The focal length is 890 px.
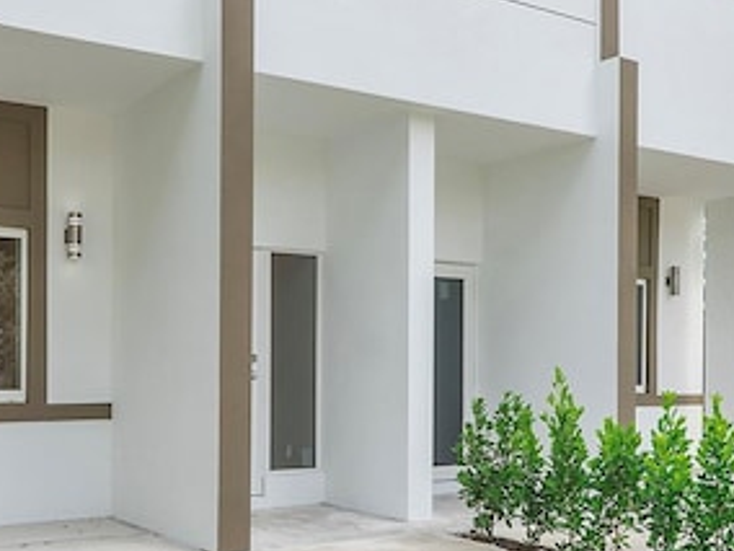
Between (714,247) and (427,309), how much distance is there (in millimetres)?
5831

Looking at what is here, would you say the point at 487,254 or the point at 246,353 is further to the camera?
the point at 487,254

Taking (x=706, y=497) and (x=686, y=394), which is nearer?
(x=706, y=497)

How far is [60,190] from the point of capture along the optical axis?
696 centimetres

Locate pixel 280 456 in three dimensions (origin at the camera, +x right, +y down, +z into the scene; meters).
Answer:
(-0.78, 1.61, 7.73)

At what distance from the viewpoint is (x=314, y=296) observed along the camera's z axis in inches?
317

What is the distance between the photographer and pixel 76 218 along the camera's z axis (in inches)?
273

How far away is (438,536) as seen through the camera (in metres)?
6.60

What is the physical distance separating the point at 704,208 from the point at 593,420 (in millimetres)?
4702

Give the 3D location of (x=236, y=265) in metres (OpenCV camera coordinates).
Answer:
(-0.86, -0.06, 5.77)

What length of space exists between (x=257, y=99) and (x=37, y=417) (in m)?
2.97

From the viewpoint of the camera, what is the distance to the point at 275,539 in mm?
6264

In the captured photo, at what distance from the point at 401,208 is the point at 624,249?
2032 millimetres

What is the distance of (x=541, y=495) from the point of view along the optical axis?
21.2ft

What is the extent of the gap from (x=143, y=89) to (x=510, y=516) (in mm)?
4177

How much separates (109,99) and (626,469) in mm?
4602

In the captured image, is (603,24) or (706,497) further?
(603,24)

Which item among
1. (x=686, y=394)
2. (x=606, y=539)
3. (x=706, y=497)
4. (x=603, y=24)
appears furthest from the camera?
(x=686, y=394)

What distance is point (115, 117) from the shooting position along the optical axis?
284 inches

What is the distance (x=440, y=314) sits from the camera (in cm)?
901

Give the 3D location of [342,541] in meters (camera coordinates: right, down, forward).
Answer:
(-0.18, 1.92, 6.27)

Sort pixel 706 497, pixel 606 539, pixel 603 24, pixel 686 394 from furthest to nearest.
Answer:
1. pixel 686 394
2. pixel 603 24
3. pixel 606 539
4. pixel 706 497

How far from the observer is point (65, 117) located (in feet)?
23.1
